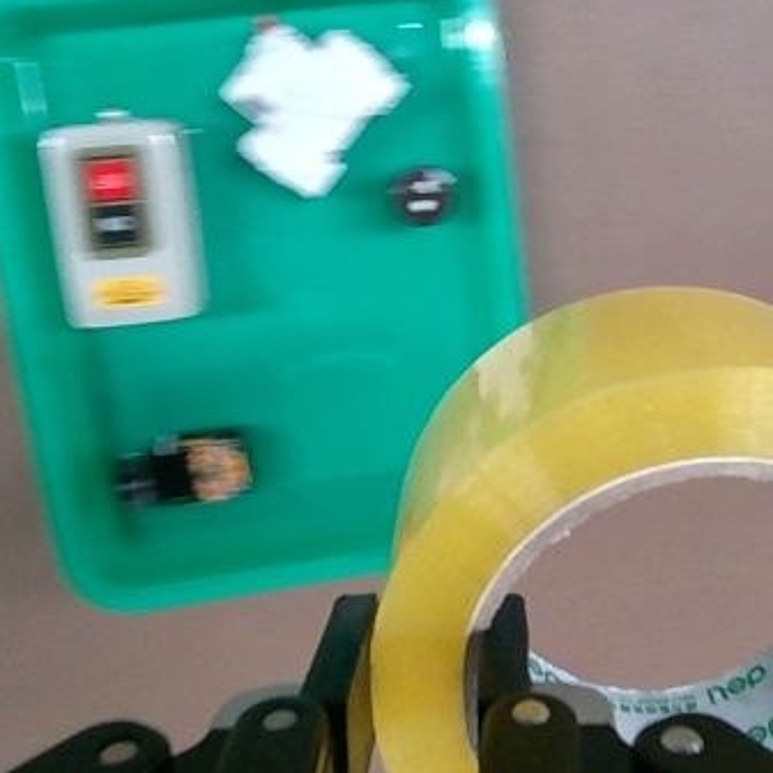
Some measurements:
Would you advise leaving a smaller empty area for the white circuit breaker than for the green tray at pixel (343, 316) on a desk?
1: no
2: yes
2
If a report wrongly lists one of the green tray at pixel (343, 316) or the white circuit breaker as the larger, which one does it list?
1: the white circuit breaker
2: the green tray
1
